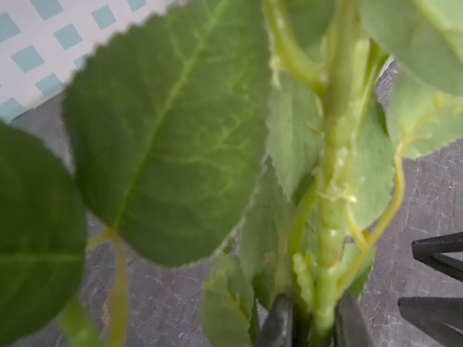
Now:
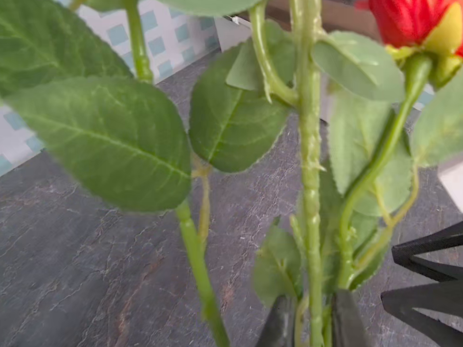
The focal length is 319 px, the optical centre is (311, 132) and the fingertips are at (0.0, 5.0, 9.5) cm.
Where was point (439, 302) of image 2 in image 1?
out of view
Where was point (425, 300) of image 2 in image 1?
[454, 318]
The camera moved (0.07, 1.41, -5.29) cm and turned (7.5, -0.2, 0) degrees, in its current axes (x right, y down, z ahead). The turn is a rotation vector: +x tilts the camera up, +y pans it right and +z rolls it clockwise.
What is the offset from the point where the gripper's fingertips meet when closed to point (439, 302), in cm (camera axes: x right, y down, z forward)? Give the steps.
In image 1: out of view, so can't triangulate
Depth by eye ~ 20.1 cm
Right of the camera ~ 8.1 cm
Down from the camera ~ 10.0 cm
From the fingertips = (right, down, depth) - fingertips = (8.1, 10.0, 20.1) - (0.0, 5.0, 9.5) = (8.1, 5.0, 10.6) cm
Between the fingers? no
